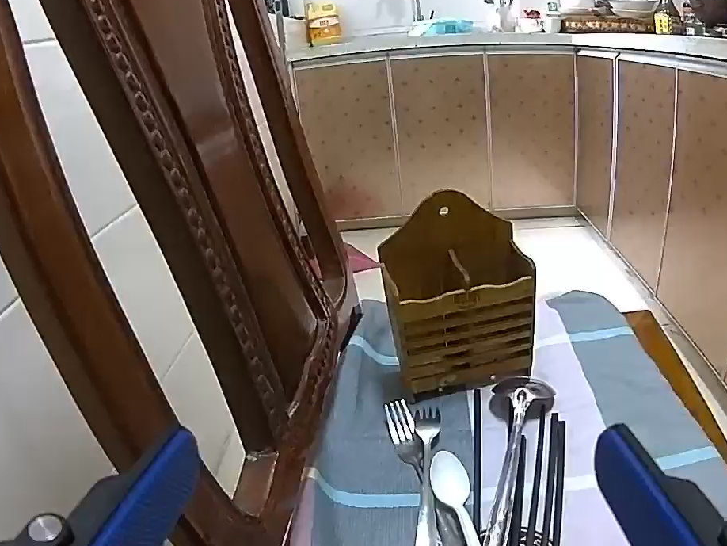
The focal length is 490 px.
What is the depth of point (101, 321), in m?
0.199
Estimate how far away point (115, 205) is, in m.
0.697
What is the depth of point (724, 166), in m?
0.897
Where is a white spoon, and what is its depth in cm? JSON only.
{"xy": [452, 483], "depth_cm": 40.5}
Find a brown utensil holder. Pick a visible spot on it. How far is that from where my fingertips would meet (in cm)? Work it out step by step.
Where the fingertips would meet: at (393, 415), depth ≈ 13.1 cm
Brown utensil holder: at (458, 309), depth ≈ 47.2 cm
Ahead = object depth − fingertip depth = 47.2 − 13.1 = 34.1 cm
Right of the fingertips ≈ 6.3 cm
Down from the fingertips ≈ -1.4 cm
Total distance = √(ahead² + right² + down²) = √(34.1² + 6.3² + (-1.4)²) = 34.7 cm
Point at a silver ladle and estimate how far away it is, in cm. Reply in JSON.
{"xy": [518, 412], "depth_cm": 46.3}
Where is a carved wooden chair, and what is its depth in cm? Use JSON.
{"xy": [142, 119], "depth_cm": 25.4}
